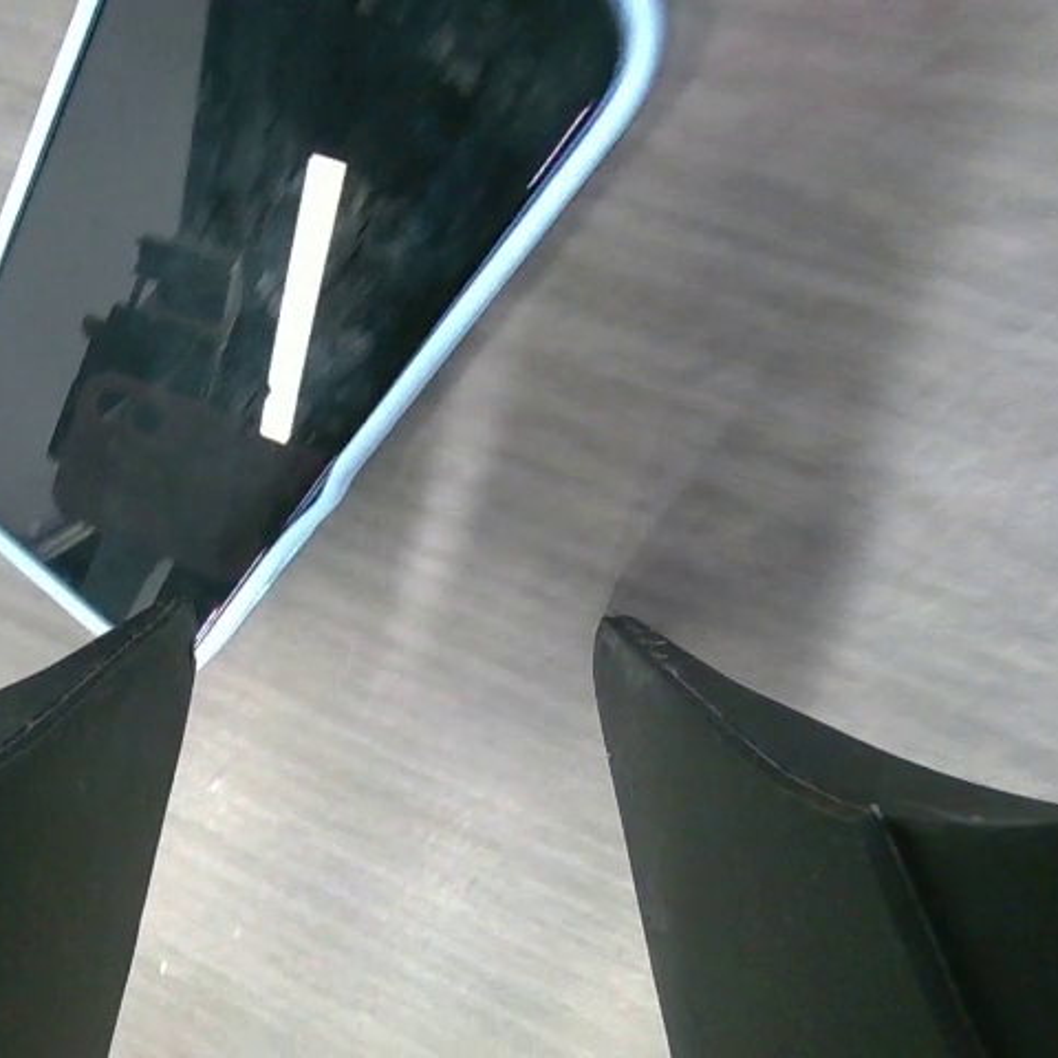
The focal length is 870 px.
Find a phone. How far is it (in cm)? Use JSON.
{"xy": [274, 203], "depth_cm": 13.2}
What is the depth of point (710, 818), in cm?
9.4
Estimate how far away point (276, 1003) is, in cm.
22.9
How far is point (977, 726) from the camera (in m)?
0.134
